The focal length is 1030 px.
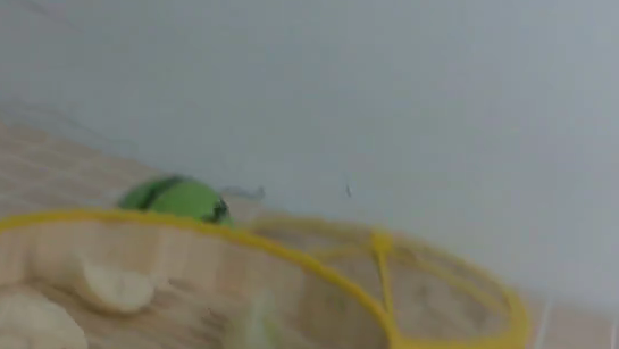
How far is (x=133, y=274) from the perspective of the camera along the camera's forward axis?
0.567m

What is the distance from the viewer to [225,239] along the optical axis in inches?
22.71

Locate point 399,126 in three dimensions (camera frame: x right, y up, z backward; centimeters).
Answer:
(6.7, 3.5, -77.8)

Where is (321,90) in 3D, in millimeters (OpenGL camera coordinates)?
(9, 64, -792)

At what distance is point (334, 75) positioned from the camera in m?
0.786

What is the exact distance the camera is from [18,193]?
775mm

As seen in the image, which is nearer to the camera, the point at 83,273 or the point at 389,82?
the point at 83,273

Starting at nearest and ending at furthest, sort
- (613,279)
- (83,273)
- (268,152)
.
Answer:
(83,273) → (613,279) → (268,152)

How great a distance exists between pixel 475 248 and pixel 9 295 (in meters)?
0.390

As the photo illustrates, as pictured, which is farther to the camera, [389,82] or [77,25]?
[77,25]

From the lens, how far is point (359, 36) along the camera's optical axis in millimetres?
772

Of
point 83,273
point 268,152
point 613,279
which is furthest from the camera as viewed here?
point 268,152

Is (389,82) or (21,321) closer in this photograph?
(21,321)

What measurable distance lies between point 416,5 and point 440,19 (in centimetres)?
2.0

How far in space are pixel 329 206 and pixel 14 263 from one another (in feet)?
1.115

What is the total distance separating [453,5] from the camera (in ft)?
2.438

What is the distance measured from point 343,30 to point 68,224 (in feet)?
1.003

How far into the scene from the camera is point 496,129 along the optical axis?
75.4 cm

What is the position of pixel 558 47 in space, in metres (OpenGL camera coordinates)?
(0.172, 0.087, -0.726)

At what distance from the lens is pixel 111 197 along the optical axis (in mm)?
809

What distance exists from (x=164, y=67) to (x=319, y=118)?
136mm

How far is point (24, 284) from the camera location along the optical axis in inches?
20.66

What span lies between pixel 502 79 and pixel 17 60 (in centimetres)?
40.7
